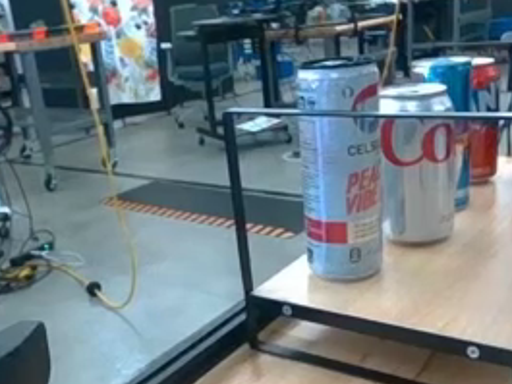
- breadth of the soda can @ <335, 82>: 54 mm
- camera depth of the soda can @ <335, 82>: 412 mm
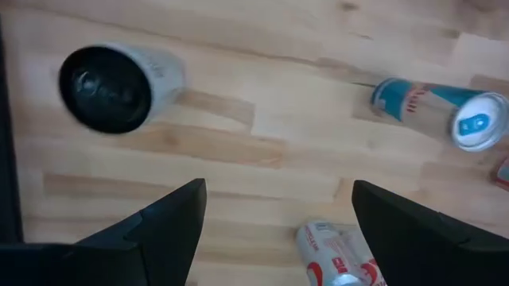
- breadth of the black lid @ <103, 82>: 52 mm
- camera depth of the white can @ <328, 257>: 320 mm
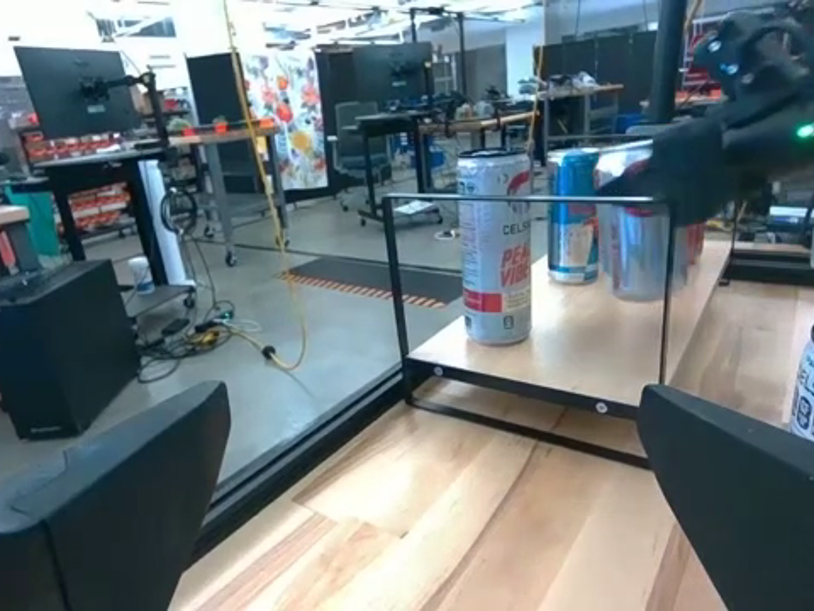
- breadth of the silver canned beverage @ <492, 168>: 54 mm
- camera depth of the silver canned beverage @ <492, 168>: 413 mm
